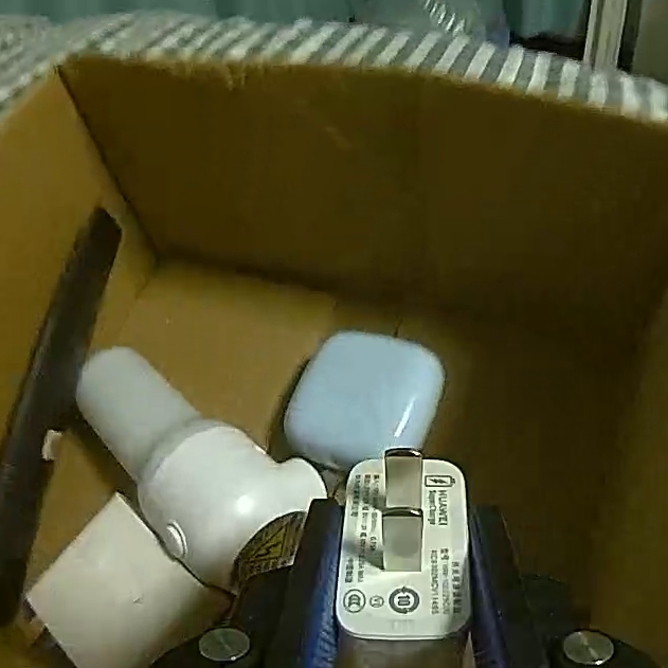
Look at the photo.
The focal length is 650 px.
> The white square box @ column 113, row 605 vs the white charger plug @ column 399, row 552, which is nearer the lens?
white charger plug
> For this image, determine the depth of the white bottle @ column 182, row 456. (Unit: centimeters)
18.3
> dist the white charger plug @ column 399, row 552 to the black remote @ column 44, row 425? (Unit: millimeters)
160
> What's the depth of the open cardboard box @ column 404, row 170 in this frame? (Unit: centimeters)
19.3
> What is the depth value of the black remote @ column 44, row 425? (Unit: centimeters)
20.3
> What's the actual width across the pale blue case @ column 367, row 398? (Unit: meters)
0.048
